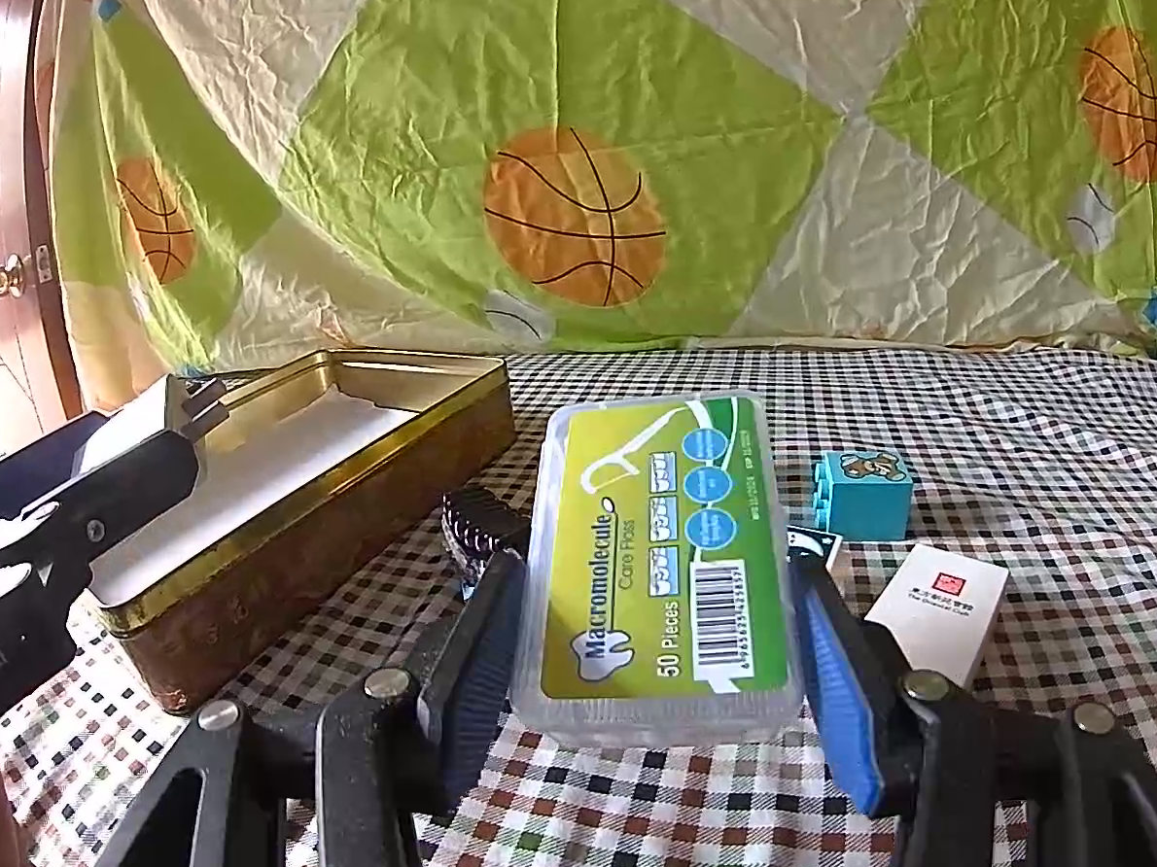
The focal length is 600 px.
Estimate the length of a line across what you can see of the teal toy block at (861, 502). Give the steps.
Real size ≈ 4.2 cm
Edges: (860, 542), (863, 451)
Size in the image = √((863 − 860)² + (542 − 451)²) = 91 px
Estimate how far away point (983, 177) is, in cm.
43.3
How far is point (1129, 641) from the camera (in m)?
0.167
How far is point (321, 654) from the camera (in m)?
0.195
